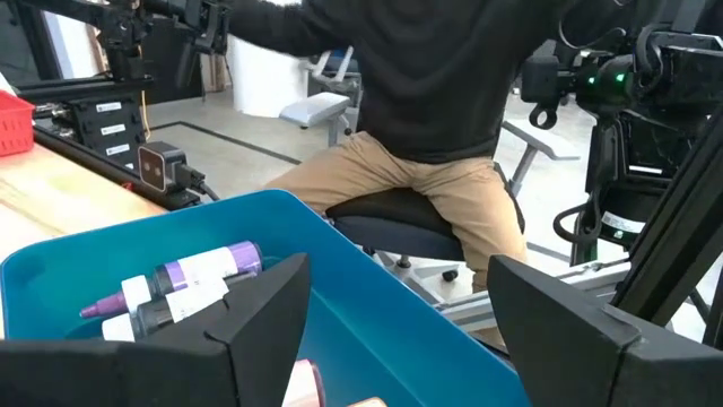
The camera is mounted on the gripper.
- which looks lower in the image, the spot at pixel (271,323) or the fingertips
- The spot at pixel (271,323) is lower in the image.
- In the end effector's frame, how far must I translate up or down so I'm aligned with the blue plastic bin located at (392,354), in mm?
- Shift 135 mm down.
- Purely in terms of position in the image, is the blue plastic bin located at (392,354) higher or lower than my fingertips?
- The blue plastic bin located at (392,354) is lower in the image.
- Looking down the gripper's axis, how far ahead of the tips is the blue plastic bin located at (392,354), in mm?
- Something like 116 mm.
